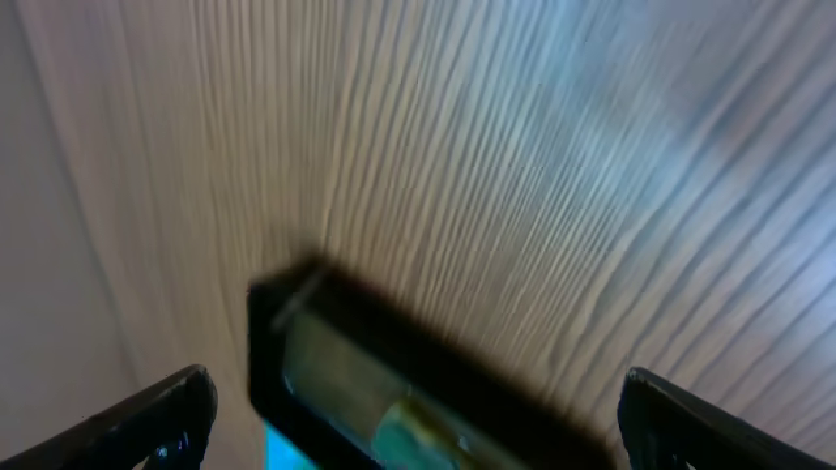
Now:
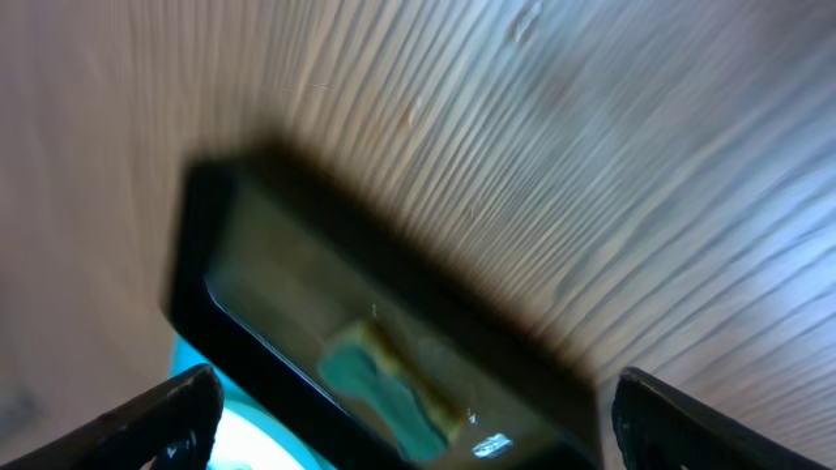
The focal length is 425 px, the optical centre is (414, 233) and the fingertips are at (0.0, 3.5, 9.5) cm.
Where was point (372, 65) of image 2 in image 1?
[372, 197]
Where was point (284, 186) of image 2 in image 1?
[320, 296]
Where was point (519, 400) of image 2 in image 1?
[525, 465]
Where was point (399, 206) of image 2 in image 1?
[411, 301]
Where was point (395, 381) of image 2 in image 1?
[432, 451]
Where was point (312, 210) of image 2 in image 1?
[342, 314]
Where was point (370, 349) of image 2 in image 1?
[408, 424]
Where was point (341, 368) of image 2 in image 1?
[386, 441]
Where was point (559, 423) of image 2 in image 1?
out of view
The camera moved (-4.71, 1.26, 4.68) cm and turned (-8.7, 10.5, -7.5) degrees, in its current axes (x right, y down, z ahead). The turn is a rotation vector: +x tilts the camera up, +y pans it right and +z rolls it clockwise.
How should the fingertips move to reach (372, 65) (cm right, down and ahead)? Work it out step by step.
In image 1: (372, 197)
Lens distortion: small
Corrected for the turn = (372, 197) rotated by (8.7, -10.5, 7.5) degrees = (299, 117)
Shift in x = 299 - 372 = -73 px
Pixels from centre = 299 - 414 = -115 px
Depth = (focal length * move right - pixels from centre * move ahead) / shift = (425 * (-4.71) - (-115) * 4.68) / (-73) = (-2001.75 - (-538.2)) / (-73) = -1463.55 / (-73) = 20.0 cm
Right of the camera = (x - centre x) * depth / focal length = (372 - 414) * 20.0 / 425 = -2.0 cm
Down from the camera = (y - centre y) * depth / focal length = (65 - 233) * 20.0 / 425 = -7.9 cm
From the fingertips = (right, down, depth) - fingertips = (-2.0, -7.9, 20.0) - (0.0, 3.5, 9.5) = (-2.0, -11.4, 10.5) cm
Would closing now pinch that exact spot? no
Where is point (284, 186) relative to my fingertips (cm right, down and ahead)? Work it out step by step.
In image 1: (320, 296)
Lens distortion: small
Corrected for the turn = (320, 296) rotated by (8.7, -10.5, 7.5) degrees = (232, 214)
Shift in x = 232 - 284 = -52 px
Pixels from centre = 232 - 414 = -182 px
Depth = (focal length * move right - pixels from centre * move ahead) / shift = (425 * (-4.71) - (-182) * 4.68) / (-52) = (-2001.75 - (-851.76)) / (-52) = -1149.99 / (-52) = 22.1 cm
Right of the camera = (x - centre x) * depth / focal length = (284 - 414) * 22.1 / 425 = -6.8 cm
Down from the camera = (y - centre y) * depth / focal length = (186 - 233) * 22.1 / 425 = -2.4 cm
From the fingertips = (right, down, depth) - fingertips = (-6.8, -2.4, 22.1) - (0.0, 3.5, 9.5) = (-6.8, -5.9, 12.6) cm
Would closing now pinch that exact spot? no
